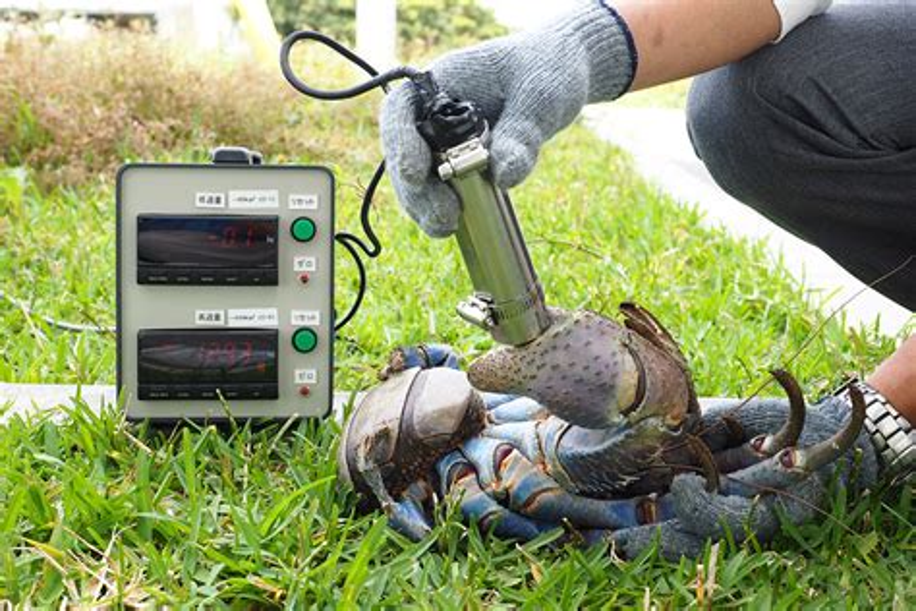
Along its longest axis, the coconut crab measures 1.1 feet.
